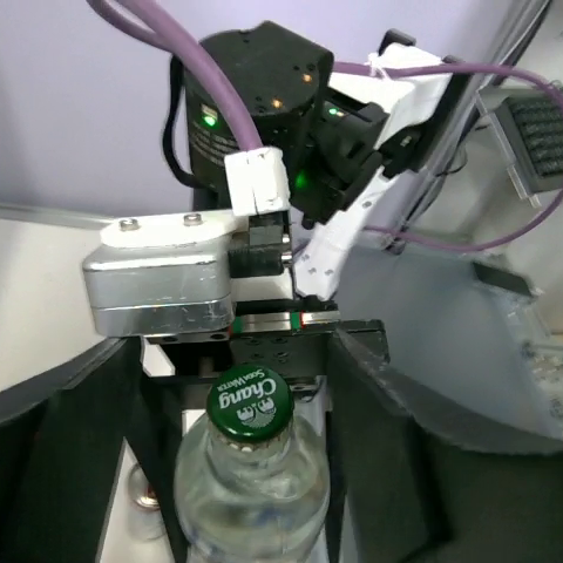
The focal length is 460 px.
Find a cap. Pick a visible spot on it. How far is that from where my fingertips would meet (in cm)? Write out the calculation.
Where the fingertips would meet: pixel (234, 339), depth ≈ 14.9 cm
Cap: pixel (250, 399), depth ≈ 14.7 cm
Forward = object depth - fingertip depth = 14.7 - 14.9 = -0.2 cm
Right of the fingertips ≈ 0.5 cm
Down from the fingertips ≈ 1.9 cm
Straight-line distance = √(forward² + right² + down²) = √((-0.2)² + 0.5² + 1.9²) = 2.0 cm
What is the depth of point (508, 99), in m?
0.707
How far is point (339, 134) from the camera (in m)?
0.260
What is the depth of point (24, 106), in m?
0.727
